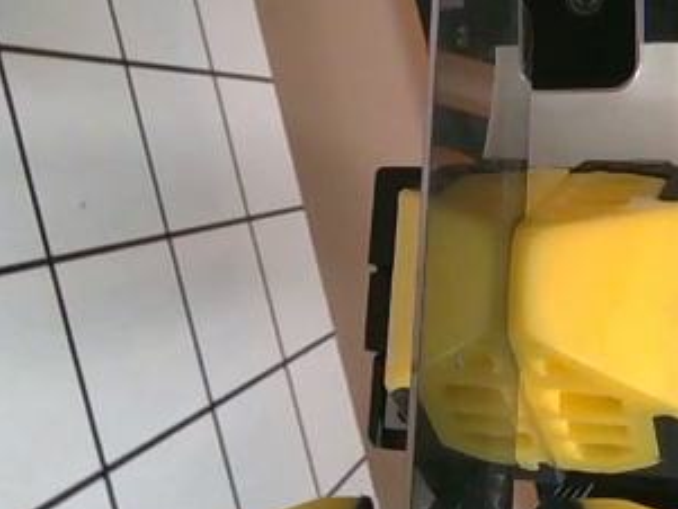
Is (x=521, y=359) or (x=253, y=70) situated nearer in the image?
(x=521, y=359)

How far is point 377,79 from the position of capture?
72.7 centimetres

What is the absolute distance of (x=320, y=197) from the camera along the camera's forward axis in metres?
0.725

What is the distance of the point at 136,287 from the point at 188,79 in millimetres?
157

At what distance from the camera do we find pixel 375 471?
716mm

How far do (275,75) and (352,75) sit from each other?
0.064 m

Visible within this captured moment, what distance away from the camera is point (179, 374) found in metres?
0.501

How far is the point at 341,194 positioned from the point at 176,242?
0.774 feet

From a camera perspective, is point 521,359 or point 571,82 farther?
point 571,82

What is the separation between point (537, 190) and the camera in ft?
0.487

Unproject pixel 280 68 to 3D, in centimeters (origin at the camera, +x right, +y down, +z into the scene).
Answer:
(-4.5, -14.9, 71.9)

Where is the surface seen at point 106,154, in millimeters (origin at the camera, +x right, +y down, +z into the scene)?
(-119, -53, 482)

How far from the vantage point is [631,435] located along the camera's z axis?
5.45 inches

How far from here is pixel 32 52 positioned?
0.444 m

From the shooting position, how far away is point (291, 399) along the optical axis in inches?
24.14

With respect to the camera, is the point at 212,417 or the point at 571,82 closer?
the point at 571,82

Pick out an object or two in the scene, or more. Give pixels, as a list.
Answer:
- credit card (420, 235)

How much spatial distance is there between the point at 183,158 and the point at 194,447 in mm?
170
